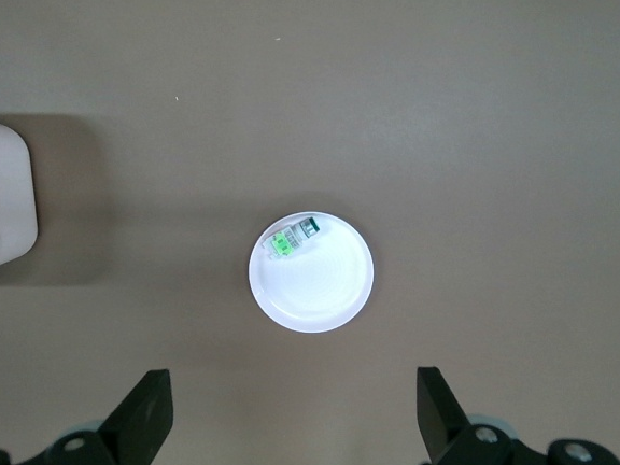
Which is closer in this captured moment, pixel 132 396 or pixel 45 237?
pixel 132 396

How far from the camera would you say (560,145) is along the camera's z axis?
0.586 meters

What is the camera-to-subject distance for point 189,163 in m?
0.614

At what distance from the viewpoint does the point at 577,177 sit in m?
0.593

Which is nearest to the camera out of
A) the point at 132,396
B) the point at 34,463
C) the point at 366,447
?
the point at 34,463

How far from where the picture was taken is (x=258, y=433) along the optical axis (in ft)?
2.247

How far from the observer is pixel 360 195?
2.007 ft

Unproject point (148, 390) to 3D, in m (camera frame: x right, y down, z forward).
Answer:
(-0.051, 0.050, 0.134)

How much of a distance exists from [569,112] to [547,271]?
236mm

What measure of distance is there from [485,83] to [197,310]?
54.4 cm

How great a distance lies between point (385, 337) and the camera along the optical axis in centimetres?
64.8

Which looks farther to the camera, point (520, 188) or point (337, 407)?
point (337, 407)

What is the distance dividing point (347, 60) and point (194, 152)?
0.839ft

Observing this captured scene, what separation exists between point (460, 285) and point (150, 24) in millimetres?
590

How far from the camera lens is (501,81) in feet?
1.887

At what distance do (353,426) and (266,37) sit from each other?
24.08 inches

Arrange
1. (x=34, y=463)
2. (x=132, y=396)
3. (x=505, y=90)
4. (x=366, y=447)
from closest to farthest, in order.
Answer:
(x=34, y=463)
(x=132, y=396)
(x=505, y=90)
(x=366, y=447)

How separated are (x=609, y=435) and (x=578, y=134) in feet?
1.598

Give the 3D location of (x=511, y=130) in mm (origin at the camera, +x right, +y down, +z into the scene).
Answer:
(291, -146, 586)

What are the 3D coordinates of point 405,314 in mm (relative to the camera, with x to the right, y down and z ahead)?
(147, 127, 640)

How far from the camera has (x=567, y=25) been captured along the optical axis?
0.558m

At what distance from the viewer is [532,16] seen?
559 mm

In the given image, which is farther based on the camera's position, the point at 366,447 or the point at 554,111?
the point at 366,447
